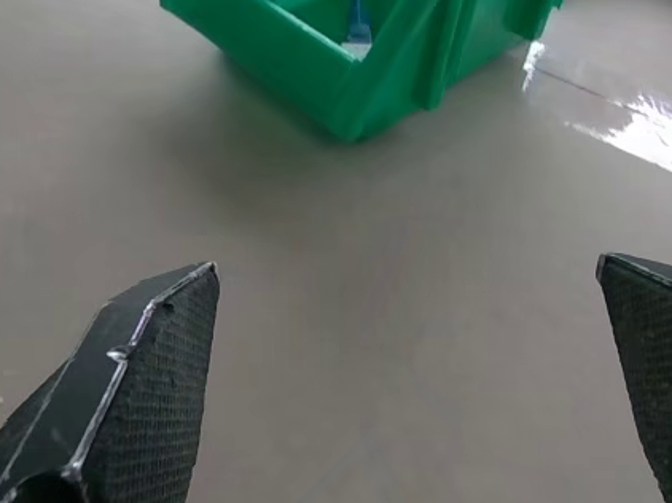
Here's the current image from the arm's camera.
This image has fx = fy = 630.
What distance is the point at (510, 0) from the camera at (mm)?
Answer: 288
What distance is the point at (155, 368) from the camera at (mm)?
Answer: 76
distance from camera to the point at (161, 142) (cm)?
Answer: 27.2
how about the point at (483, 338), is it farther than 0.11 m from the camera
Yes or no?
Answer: Yes
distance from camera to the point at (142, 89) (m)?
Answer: 0.292
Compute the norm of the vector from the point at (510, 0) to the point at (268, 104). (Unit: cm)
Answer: 12.5
